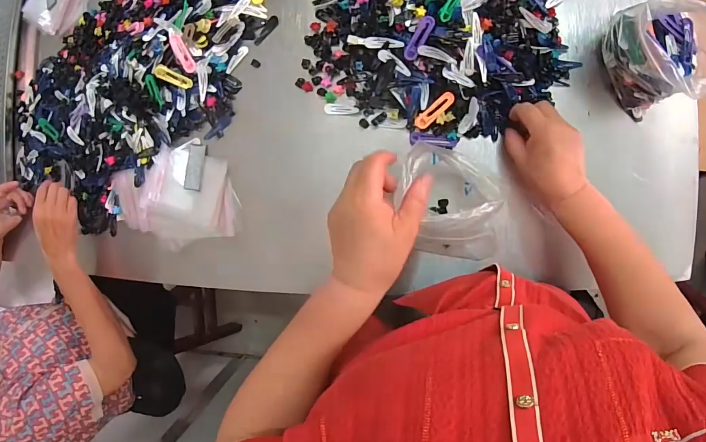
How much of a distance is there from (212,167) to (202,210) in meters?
0.06

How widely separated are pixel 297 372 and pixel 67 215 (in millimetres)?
450

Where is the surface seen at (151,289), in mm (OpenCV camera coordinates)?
(-465, 162, 881)

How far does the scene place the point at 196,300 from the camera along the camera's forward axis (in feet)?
4.03

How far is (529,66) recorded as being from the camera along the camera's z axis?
452mm

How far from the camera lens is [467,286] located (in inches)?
16.26

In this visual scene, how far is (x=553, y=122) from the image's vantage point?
1.299 feet

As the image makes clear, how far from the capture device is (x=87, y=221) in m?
0.59

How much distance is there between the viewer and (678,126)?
432 millimetres

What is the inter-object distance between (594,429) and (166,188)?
1.830ft

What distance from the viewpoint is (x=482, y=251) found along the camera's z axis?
0.51 meters

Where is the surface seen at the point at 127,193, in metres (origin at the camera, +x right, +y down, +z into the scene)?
(-0.342, -0.037, 0.569)

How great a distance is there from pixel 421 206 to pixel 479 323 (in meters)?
0.12

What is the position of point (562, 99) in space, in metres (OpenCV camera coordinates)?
(0.264, -0.152, 0.469)

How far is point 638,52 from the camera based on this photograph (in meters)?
0.34

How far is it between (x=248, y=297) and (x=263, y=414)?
118.8 cm

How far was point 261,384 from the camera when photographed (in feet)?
1.23
